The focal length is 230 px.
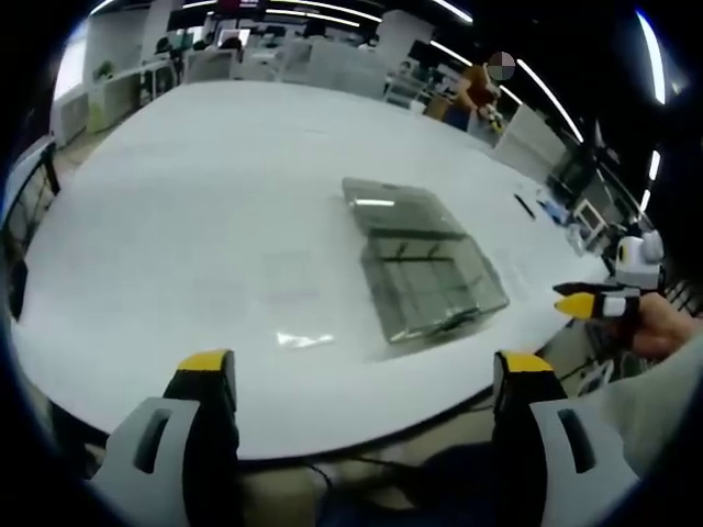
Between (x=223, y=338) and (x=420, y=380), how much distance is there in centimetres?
19.0

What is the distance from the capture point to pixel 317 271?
251mm

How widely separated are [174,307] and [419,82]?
10.542 feet

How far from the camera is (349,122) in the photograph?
0.600m

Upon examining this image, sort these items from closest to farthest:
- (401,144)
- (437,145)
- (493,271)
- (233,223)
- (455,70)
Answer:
1. (233,223)
2. (493,271)
3. (401,144)
4. (437,145)
5. (455,70)

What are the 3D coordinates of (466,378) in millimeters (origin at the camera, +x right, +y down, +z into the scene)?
(117, 137, 217)

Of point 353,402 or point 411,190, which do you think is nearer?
point 353,402

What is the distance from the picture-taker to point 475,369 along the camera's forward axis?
0.743 feet

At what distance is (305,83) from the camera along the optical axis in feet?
3.156

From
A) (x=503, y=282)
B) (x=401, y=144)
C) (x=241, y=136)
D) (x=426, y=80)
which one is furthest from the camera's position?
(x=426, y=80)

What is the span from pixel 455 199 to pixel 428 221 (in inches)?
7.14

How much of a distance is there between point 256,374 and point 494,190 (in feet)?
2.512

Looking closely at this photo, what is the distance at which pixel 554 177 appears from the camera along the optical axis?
126.5 centimetres

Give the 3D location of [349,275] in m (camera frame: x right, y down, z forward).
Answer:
(-0.013, 0.022, 0.262)

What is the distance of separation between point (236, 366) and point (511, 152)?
1.398 meters

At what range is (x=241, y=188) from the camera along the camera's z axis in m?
0.296

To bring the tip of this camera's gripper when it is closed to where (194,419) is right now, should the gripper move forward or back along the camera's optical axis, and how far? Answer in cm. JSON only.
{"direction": "back", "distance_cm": 7.7}

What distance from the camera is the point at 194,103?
1.566 ft

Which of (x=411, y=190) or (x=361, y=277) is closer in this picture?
(x=361, y=277)

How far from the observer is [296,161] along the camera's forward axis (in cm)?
37.9

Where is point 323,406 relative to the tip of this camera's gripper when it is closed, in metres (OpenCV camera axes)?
(-0.029, 0.076, 0.040)

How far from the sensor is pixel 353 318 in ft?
0.748

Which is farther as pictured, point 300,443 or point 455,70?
point 455,70

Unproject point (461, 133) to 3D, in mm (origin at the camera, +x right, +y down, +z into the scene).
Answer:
(585, -712, 1141)

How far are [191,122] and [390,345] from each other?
2.096 ft

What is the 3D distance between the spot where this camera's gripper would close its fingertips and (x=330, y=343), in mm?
89

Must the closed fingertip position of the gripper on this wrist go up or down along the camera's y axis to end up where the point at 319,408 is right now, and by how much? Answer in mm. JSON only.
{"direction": "down", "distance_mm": 77}
